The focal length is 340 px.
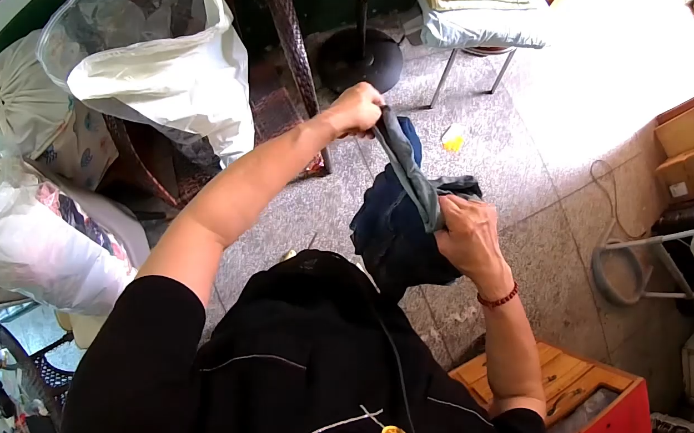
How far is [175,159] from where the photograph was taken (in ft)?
3.303

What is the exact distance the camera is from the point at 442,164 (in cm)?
140.1

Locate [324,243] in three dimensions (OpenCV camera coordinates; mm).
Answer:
(-92, 110, 1393)

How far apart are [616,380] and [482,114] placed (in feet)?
4.100

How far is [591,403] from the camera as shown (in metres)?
0.588

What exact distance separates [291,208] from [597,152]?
1591 millimetres

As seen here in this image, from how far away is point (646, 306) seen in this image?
1217 millimetres

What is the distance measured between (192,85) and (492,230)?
2.049 ft

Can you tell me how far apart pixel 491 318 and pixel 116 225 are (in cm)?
102.1

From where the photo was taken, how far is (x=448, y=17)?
843 millimetres

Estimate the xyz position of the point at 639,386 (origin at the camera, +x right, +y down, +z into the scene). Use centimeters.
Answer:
(63.5, 39.6, 47.8)

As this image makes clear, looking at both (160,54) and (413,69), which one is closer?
(160,54)

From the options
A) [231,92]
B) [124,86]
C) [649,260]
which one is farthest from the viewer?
[649,260]

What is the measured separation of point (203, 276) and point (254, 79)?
3.074ft

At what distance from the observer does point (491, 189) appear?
4.505ft

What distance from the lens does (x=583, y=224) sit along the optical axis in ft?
4.568

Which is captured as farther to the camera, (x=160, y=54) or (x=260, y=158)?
(x=160, y=54)

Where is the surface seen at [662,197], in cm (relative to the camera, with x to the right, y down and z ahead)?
(186.0, -9.2, 138.0)

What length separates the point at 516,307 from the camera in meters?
0.361

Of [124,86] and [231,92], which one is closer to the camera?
[124,86]

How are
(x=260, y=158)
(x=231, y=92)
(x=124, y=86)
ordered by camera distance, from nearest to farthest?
(x=260, y=158), (x=124, y=86), (x=231, y=92)

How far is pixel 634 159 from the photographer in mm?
1420

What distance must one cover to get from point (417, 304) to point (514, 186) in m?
0.685
